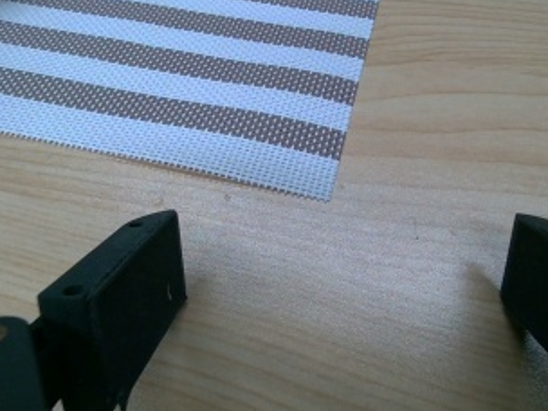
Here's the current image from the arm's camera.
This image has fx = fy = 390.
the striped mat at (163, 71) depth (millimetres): 142
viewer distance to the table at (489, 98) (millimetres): 126
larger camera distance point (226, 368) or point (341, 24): point (341, 24)
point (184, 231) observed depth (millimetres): 111
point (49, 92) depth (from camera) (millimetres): 140
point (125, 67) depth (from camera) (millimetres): 144
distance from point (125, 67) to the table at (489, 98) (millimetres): 127
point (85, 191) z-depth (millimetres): 119
